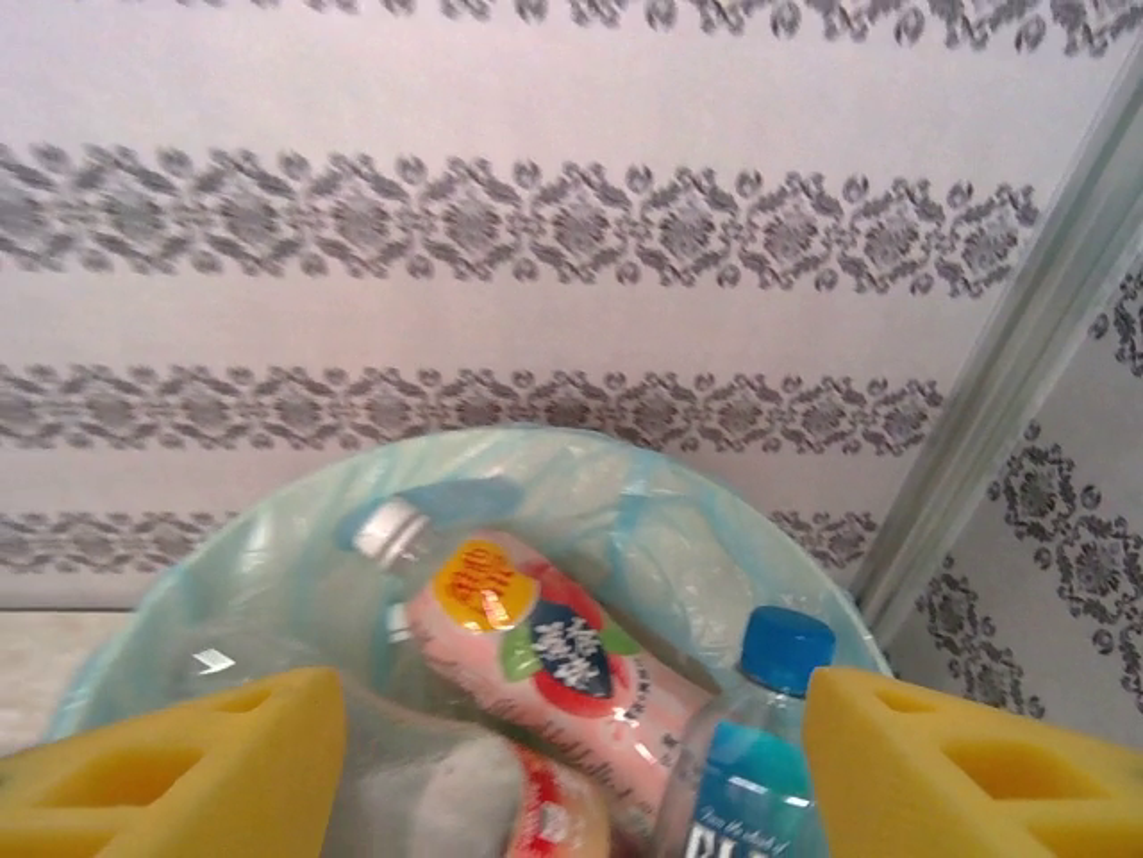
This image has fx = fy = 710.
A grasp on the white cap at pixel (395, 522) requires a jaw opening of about 0.02m.
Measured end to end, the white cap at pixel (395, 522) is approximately 0.03m.
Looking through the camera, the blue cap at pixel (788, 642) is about 0.23m away.
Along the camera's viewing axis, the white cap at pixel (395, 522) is 0.30m out.
